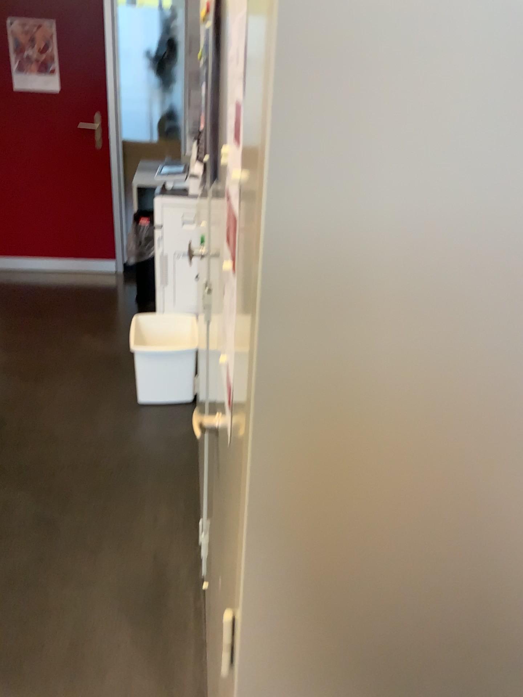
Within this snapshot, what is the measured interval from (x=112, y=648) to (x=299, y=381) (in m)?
1.49

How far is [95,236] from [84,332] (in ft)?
4.14

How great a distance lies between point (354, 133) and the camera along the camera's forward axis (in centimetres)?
37

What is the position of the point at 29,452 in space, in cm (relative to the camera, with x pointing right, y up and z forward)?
(-94, -45, 236)

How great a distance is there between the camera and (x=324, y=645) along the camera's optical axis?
1.97ft

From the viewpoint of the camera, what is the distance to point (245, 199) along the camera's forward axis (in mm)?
519

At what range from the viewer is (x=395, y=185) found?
38cm

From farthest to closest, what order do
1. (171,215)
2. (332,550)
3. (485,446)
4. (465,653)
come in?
(171,215) > (465,653) > (332,550) > (485,446)

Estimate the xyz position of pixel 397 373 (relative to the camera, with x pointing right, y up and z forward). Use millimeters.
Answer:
(104, -24, 439)

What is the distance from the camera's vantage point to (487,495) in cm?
50

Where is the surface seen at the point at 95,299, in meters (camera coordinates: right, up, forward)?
(-1.10, 0.28, 3.85)

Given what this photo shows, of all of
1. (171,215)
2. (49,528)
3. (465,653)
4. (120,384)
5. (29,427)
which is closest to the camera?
(465,653)

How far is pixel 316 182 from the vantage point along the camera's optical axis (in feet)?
1.22

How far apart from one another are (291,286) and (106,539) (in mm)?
1792

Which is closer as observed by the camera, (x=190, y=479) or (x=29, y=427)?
(x=190, y=479)

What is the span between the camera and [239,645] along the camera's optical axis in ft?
1.85

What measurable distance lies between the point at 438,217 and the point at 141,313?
3320mm

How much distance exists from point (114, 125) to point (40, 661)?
3505 mm

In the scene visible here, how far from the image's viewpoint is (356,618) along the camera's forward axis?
1.88ft

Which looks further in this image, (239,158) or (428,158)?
(239,158)

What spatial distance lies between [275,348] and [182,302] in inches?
107

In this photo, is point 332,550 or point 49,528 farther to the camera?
point 49,528

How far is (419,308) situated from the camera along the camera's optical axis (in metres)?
0.42
